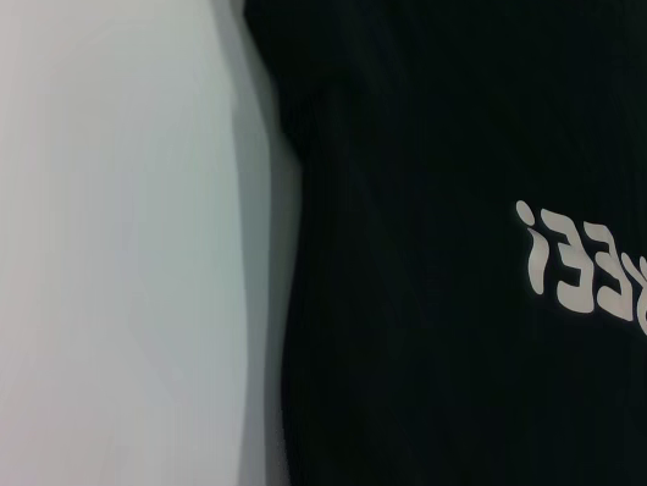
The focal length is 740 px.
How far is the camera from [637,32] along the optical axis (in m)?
0.582

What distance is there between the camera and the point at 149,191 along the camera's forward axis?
0.684ft

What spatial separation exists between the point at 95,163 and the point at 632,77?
451mm

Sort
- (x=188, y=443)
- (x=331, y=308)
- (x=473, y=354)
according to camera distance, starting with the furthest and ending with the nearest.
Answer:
1. (x=473, y=354)
2. (x=331, y=308)
3. (x=188, y=443)

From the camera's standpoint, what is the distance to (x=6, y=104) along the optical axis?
18.8 centimetres

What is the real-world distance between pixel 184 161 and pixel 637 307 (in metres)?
0.286

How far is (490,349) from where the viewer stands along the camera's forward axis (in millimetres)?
291

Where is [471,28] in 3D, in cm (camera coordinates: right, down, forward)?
(7.6, -11.0, 38.1)

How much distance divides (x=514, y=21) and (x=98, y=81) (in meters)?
0.287

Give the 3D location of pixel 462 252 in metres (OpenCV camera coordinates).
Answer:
(0.057, 0.004, 0.303)

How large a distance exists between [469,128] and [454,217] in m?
0.058

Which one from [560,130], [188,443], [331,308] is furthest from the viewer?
[560,130]

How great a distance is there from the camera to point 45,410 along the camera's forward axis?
0.552 ft

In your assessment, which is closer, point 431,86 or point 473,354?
point 473,354

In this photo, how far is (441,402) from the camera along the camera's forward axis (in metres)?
0.255

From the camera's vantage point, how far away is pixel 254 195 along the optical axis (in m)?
0.236

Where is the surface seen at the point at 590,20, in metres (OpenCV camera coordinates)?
(0.185, -0.155, 0.515)

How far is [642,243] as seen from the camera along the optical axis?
442 mm

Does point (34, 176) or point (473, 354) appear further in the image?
point (473, 354)

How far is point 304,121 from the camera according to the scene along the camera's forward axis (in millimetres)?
251

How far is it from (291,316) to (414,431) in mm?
55

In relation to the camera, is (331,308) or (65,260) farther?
(331,308)

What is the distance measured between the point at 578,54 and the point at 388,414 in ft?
1.108
